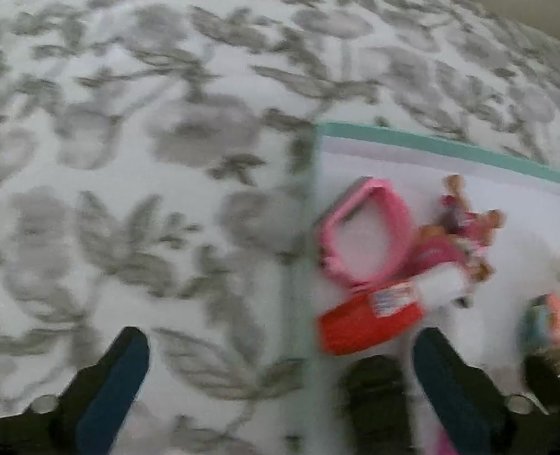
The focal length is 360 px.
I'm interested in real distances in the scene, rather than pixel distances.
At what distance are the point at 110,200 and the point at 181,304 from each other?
0.259 feet

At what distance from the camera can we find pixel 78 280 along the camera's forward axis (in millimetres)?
182

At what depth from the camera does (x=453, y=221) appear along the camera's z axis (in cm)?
19.2

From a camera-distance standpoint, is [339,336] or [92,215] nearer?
[339,336]

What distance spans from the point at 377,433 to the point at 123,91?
0.879 ft

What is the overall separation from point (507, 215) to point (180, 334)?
0.240 meters

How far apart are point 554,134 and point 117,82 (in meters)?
0.405

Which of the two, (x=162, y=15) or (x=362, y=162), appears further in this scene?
(x=162, y=15)

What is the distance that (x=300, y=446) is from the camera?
0.166 m

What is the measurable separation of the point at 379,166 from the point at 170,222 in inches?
5.43

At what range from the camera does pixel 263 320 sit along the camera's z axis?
0.619ft

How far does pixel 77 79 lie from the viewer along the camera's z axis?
229 mm

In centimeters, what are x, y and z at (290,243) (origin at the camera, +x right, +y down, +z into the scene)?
(0.6, 0.9, 20.5)

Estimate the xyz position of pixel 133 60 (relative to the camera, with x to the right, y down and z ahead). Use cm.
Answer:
(-11.5, -13.2, 24.0)

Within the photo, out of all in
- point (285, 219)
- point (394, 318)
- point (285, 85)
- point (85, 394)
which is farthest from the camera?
point (285, 85)

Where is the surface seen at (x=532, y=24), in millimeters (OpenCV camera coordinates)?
(388, -314, 376)

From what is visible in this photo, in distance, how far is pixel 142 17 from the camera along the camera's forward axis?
26.0cm

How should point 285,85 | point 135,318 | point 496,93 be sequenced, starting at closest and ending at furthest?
point 135,318 < point 285,85 < point 496,93

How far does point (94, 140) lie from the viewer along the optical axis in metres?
0.214

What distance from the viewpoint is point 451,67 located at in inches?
10.95

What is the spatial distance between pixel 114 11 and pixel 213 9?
0.096 metres

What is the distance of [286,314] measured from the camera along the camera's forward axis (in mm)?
191

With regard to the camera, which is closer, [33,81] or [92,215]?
[92,215]
